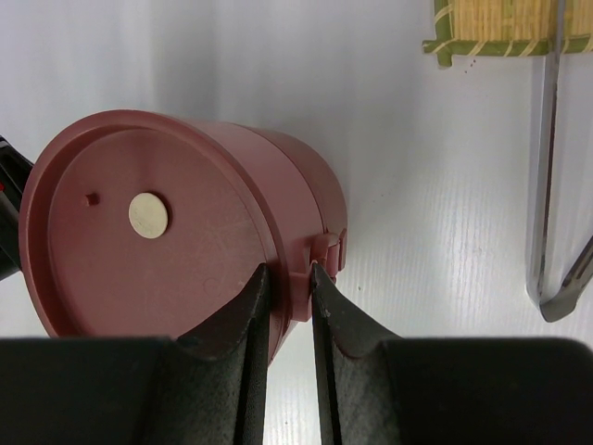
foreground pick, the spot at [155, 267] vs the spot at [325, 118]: spot at [155, 267]
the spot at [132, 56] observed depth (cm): 32.9
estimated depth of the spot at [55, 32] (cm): 35.1
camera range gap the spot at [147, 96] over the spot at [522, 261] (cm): 7.0
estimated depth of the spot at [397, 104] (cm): 26.8
